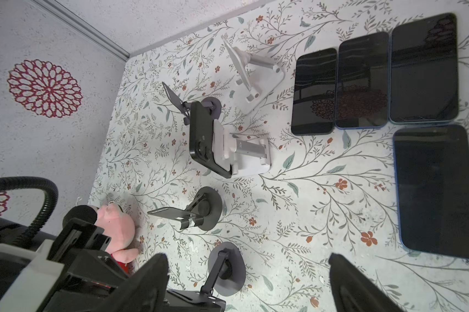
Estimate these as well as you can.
- the phone located at 423,55 distance from lens (cm): 25.7
- true length of the phone located at 423,55 (cm): 14.6
